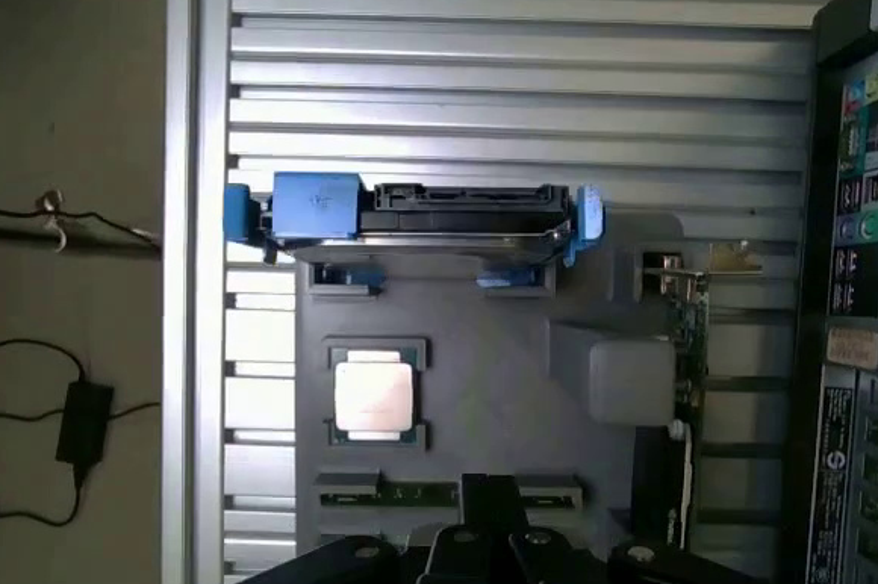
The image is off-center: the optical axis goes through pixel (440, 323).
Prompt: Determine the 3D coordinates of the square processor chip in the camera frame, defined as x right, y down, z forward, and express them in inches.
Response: (-1.4, 1.6, 12.7)

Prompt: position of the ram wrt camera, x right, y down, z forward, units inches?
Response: (-1.2, 3.7, 13.2)

